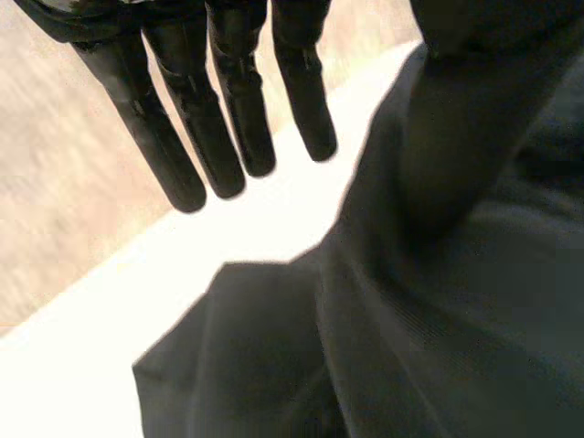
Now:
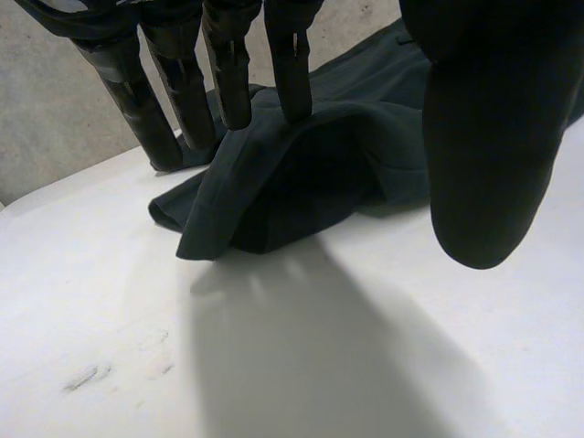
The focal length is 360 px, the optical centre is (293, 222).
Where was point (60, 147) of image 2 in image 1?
out of view
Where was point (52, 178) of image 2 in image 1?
out of view
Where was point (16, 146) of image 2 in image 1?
out of view
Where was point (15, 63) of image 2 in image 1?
out of view
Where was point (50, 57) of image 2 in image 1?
out of view
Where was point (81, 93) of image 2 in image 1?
out of view
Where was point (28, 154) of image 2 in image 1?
out of view
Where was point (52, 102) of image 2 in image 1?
out of view
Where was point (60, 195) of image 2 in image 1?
out of view
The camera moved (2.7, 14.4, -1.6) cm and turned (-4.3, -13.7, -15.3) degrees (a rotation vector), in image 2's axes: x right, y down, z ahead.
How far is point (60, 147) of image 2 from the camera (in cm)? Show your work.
Same point in image 1: out of view, so can't triangulate
Depth ≈ 64.1 cm
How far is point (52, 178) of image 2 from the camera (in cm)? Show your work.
Same point in image 1: out of view, so can't triangulate
Depth ≈ 65.7 cm
